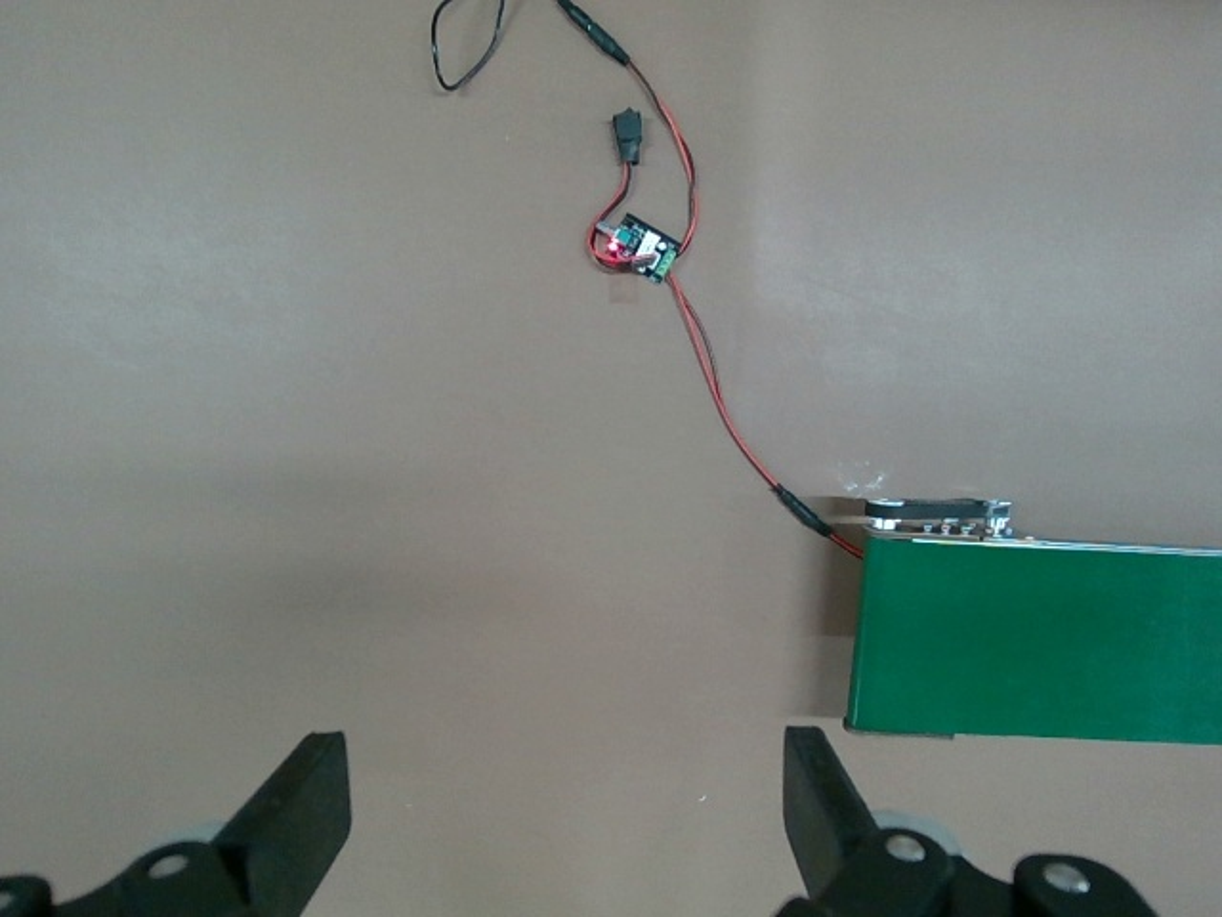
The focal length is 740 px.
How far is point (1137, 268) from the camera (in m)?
0.583
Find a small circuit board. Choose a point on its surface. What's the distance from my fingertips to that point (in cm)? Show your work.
Where the fingertips would meet: pixel (570, 746), depth ≈ 16.4 cm
Small circuit board: pixel (638, 243), depth ≈ 56.3 cm
Ahead = object depth - fingertip depth = 56.3 - 16.4 = 39.9 cm
Right of the fingertips ≈ 2.7 cm
Down from the fingertips ≈ -23.2 cm
Total distance = √(ahead² + right² + down²) = √(39.9² + 2.7² + (-23.2)²) = 46.2 cm
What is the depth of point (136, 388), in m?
0.579
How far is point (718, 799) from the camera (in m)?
0.637
